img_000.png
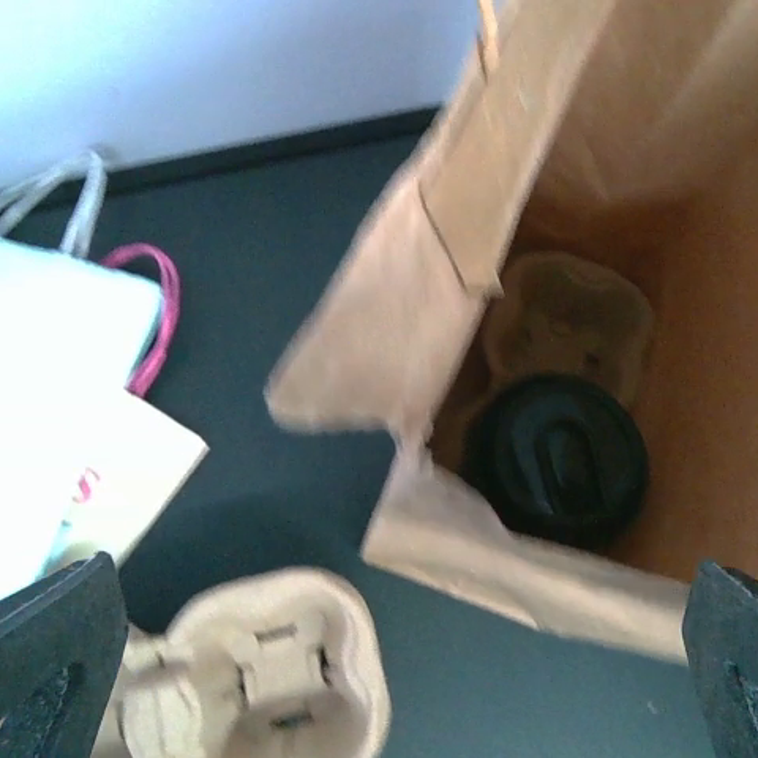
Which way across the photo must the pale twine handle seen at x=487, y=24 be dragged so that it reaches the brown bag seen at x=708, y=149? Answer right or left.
Right.
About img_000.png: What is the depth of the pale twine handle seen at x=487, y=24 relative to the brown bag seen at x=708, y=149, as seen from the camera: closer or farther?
Closer.
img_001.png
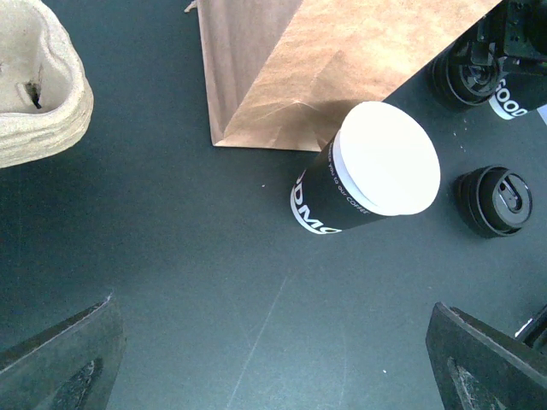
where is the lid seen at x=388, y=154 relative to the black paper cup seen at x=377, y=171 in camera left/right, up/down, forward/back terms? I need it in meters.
Right by 0.010 meters; up by 0.013 meters; forward by 0.008 meters.
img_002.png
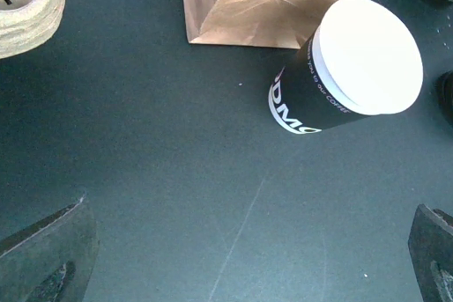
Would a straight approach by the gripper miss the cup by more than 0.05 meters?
Yes.
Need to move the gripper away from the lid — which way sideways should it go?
Left.
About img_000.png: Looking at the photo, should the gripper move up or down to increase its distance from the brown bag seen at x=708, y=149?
Down.
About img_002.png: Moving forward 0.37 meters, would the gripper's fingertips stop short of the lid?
No.
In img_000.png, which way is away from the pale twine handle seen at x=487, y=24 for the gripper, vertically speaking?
Down.
